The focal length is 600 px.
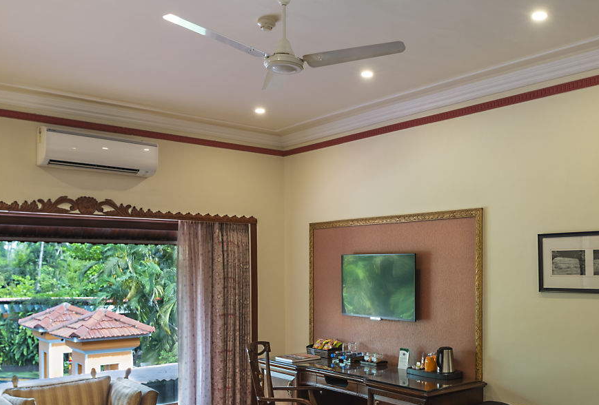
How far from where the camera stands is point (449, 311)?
15.9 ft

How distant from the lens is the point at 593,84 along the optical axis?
4.11m

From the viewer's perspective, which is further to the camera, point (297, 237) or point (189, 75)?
point (297, 237)

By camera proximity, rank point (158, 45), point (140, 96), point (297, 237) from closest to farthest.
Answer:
point (158, 45) < point (140, 96) < point (297, 237)

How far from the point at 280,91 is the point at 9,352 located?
340cm

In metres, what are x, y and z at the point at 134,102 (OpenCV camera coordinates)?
(-1.44, -0.87, 5.33)

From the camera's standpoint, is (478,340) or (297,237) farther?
(297,237)

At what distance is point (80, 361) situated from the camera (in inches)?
222

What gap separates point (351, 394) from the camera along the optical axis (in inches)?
207

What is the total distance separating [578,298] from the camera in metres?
4.05

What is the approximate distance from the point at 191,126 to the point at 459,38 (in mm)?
2915

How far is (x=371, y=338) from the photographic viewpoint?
17.9 feet

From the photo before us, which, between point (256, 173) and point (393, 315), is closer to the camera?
point (393, 315)

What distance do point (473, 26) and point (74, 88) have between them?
3.08 metres

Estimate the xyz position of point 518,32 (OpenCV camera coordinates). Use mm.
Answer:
(1332, -1033, 3832)

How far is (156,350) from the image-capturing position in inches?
241

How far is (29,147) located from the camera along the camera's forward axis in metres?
5.02

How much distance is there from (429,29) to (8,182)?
11.4ft

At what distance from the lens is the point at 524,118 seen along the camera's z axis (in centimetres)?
448

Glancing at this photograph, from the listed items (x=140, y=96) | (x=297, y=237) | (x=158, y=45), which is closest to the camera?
(x=158, y=45)

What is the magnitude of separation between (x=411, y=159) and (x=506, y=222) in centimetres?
107

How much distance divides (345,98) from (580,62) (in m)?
1.85

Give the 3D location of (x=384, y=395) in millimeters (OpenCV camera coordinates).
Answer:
(630, 1439, 4424)
